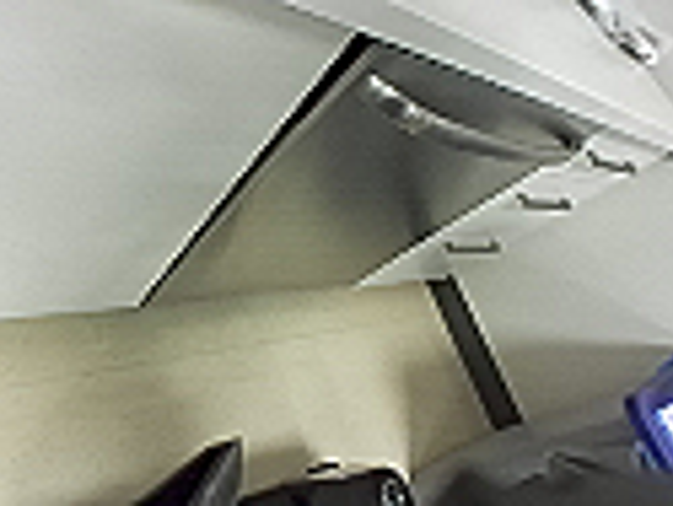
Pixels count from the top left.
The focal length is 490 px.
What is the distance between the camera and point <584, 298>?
Approximately 145.4 cm.
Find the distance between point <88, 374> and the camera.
Approximately 96.1 cm.
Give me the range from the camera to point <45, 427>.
Approximately 87.7 cm.
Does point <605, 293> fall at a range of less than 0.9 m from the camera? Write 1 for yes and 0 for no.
0
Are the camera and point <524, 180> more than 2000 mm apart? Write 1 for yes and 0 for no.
0
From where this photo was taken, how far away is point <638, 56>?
Approximately 124.0 cm.
